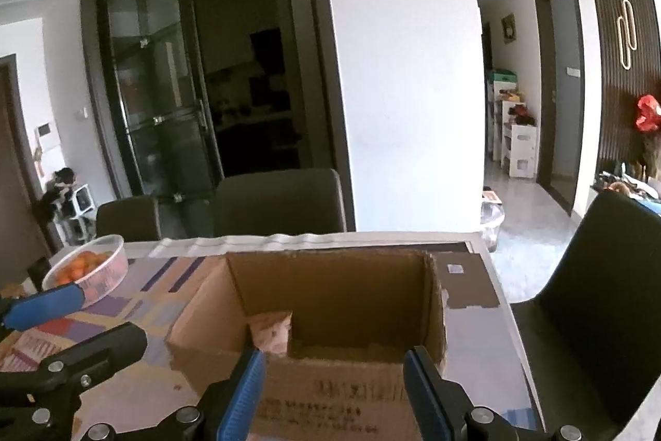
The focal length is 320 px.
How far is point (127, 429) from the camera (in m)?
0.31
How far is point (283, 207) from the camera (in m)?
0.81
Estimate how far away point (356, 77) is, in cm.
113.0
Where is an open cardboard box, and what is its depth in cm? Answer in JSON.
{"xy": [329, 393], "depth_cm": 22.8}
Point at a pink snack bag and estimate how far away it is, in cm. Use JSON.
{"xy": [272, 332], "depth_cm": 37.2}
